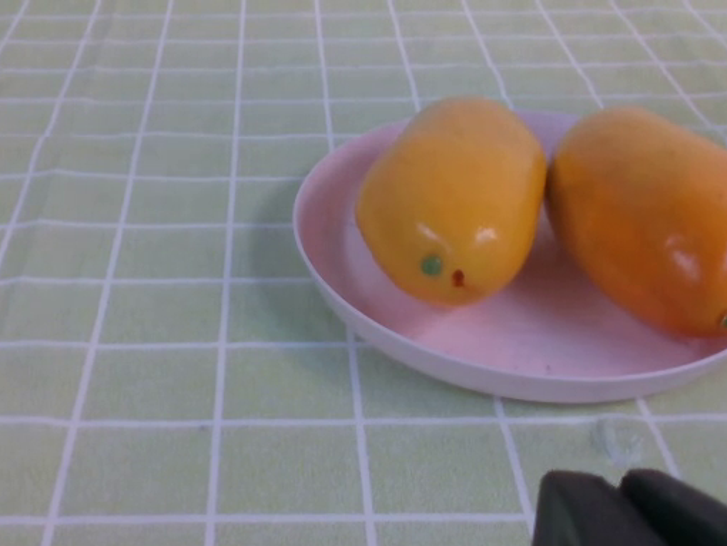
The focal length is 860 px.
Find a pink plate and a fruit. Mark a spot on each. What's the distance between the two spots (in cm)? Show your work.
Pink plate: at (548, 341), depth: about 31.9 cm
Fruit: at (449, 198), depth: about 29.2 cm
Gap across the image: about 6.4 cm
Depth gap = 31.9 - 29.2 = 2.7 cm
Distance = sqrt(gap across the image^2 + depth gap^2) = sqrt(6.4^2 + 2.7^2) = 6.9 cm
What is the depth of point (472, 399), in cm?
30.0
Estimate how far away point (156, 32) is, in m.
0.545
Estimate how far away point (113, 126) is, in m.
0.453
